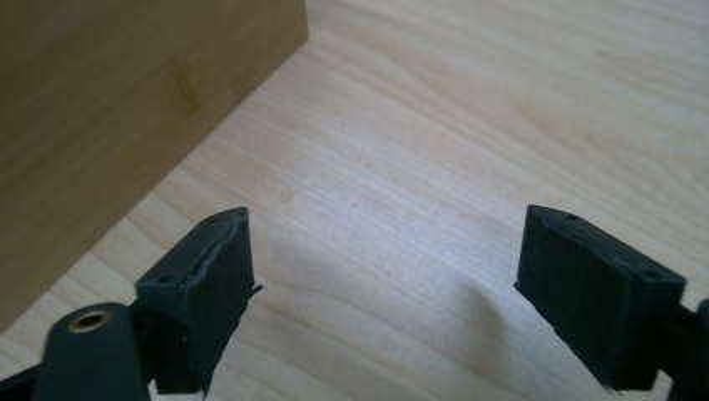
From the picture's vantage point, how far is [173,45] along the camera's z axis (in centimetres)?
11.4

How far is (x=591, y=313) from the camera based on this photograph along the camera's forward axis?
69 mm

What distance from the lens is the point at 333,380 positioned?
0.333 feet

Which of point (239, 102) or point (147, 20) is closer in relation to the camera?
point (147, 20)

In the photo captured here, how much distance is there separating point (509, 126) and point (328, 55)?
86 millimetres

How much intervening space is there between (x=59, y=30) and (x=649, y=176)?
0.630 feet

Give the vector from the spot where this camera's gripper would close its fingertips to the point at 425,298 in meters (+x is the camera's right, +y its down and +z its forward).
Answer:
(0.014, 0.024, 0.001)

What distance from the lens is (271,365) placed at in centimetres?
10.3

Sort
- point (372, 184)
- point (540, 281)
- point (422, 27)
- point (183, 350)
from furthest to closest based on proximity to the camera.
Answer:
point (422, 27)
point (372, 184)
point (540, 281)
point (183, 350)

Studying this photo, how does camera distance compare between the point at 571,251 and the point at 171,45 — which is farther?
the point at 171,45

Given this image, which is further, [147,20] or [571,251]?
[147,20]

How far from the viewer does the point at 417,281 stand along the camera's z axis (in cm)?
11.6

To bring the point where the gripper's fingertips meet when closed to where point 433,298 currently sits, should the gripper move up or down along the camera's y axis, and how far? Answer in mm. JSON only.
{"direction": "down", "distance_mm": 24}

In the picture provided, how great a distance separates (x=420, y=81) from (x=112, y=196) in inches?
5.01

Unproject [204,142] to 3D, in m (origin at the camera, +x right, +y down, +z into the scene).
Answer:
(-0.059, -0.023, 0.143)

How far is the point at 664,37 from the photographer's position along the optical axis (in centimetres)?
17.7

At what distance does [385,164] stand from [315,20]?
0.09m

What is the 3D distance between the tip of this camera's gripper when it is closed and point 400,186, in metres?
0.03

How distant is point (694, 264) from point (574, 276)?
83 millimetres

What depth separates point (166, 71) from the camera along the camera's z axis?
11.6 cm

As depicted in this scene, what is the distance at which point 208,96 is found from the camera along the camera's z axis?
0.14 meters

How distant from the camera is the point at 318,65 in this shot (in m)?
0.17

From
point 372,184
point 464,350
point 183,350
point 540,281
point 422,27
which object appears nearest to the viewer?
point 183,350

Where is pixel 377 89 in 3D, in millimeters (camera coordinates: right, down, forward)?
(10, -48, 158)

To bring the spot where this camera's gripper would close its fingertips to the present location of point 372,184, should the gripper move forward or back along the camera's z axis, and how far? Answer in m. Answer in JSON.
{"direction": "forward", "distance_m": 0.021}

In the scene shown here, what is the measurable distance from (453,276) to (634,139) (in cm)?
9.9

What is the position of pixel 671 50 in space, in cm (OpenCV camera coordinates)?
(15.2, -7.1, 17.3)
